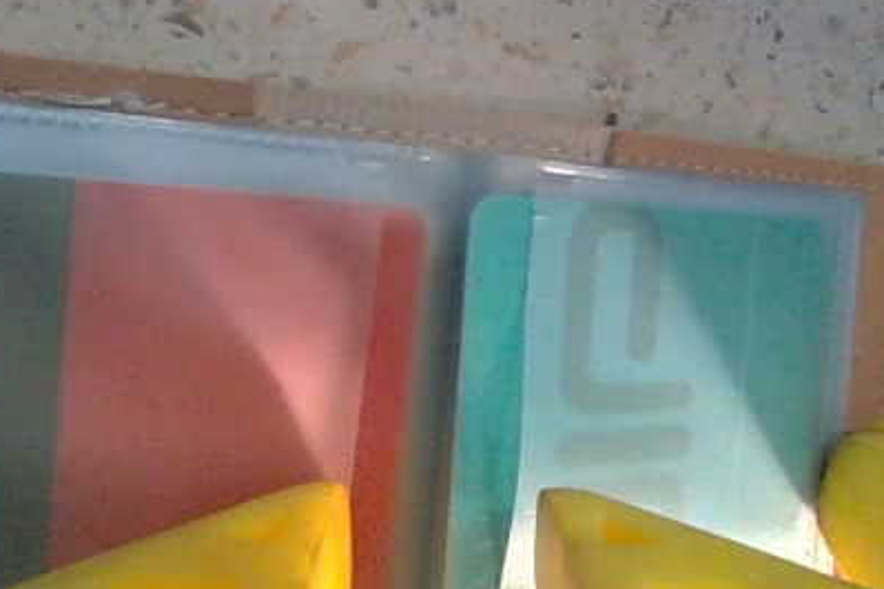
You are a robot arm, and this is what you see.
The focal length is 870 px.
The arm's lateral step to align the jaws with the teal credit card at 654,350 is 2.7 centimetres right.
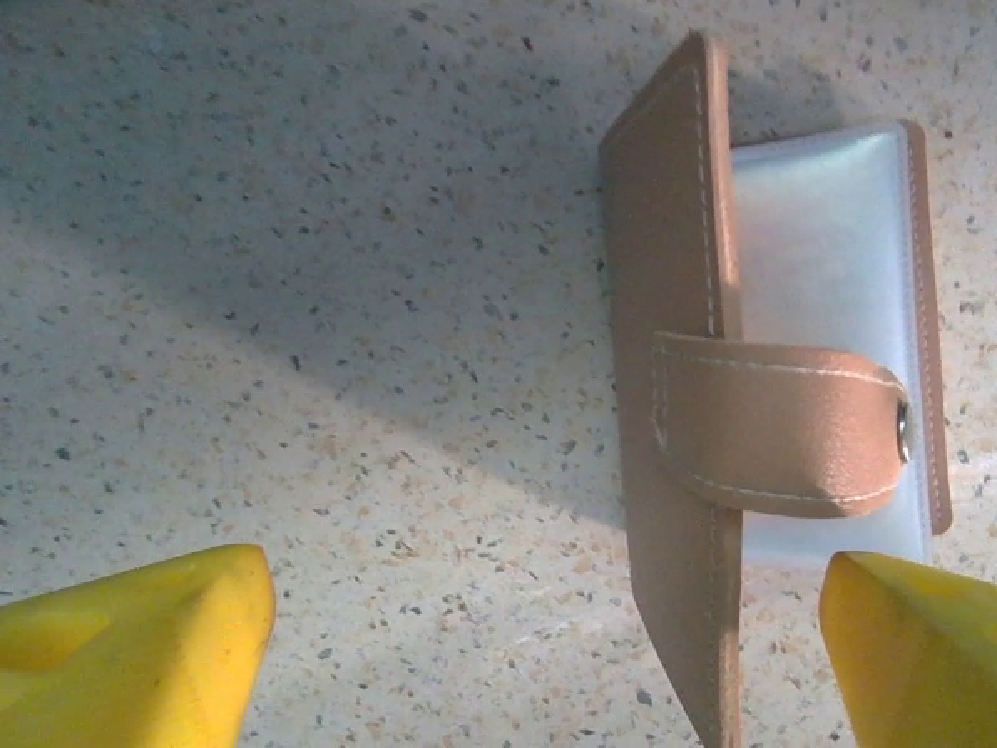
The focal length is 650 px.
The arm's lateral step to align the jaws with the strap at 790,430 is 3.2 centimetres right.
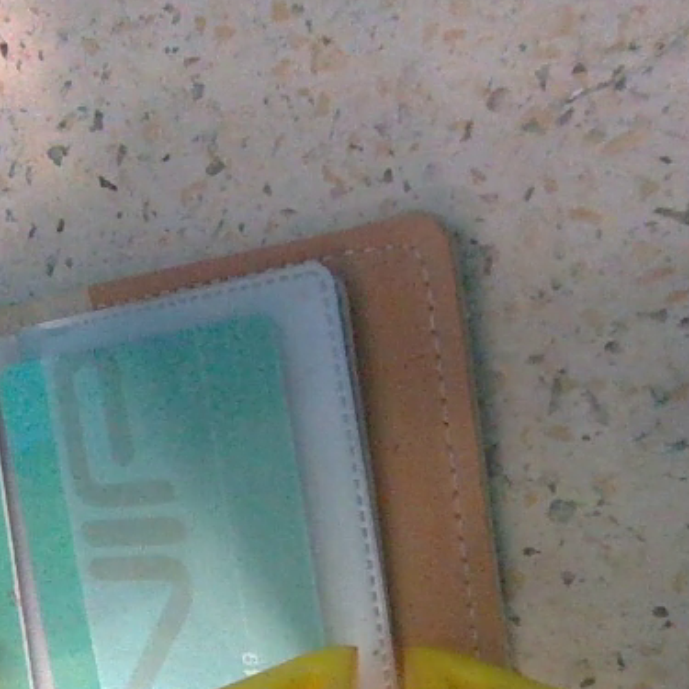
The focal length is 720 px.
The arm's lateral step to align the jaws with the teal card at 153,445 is 3.3 centimetres left.
